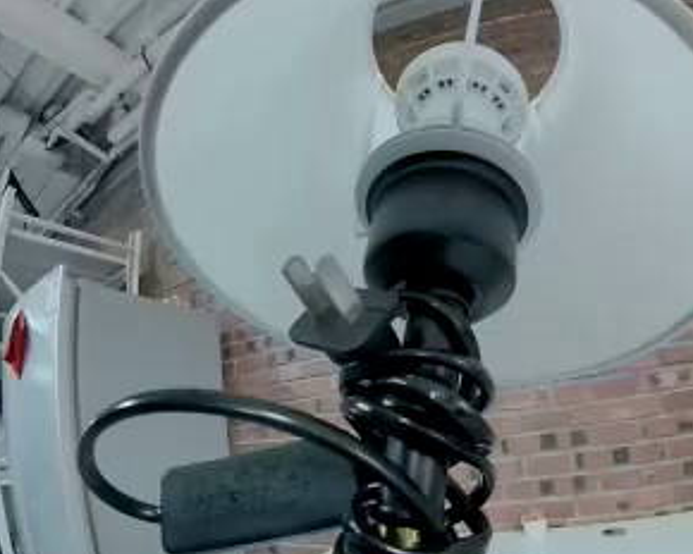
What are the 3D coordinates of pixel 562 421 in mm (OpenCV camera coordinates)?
(530, 335, 734)

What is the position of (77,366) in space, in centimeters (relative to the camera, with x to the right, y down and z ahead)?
(-72.5, 19.4, 86.4)

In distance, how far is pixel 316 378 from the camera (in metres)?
1.085

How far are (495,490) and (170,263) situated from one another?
60.68 inches

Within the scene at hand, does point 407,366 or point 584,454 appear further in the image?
point 584,454

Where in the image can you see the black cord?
(421, 416)

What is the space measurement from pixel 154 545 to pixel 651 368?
4.672ft

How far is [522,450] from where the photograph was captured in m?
0.757

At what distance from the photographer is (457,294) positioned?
0.112 m

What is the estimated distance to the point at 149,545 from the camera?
0.786 m

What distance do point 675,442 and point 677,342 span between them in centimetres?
25.4

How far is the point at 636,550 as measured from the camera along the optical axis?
436mm

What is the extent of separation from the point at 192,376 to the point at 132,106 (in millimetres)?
1519

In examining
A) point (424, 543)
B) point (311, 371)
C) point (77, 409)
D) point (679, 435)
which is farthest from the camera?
point (311, 371)

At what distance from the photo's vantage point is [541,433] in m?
0.748

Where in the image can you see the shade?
[264, 127]

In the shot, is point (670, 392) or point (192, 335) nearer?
point (670, 392)

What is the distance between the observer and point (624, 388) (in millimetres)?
689

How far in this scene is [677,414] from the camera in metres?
0.607
